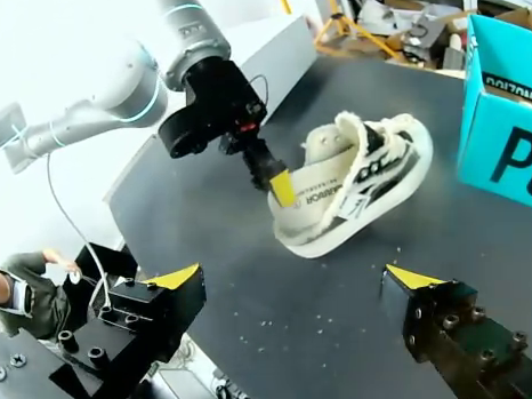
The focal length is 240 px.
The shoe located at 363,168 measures 13.5 centimetres across.
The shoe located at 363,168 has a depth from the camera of 24.4 centimetres.
